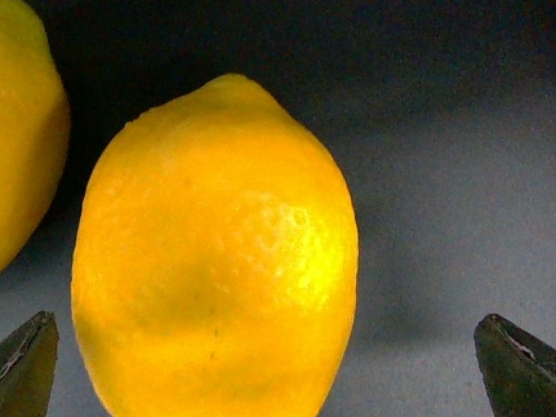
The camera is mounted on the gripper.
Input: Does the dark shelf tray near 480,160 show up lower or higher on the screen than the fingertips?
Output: higher
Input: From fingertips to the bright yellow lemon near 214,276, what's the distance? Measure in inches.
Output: 0.7 inches
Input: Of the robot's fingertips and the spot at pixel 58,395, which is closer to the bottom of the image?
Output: the spot at pixel 58,395
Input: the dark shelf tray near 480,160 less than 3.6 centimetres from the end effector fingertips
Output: no
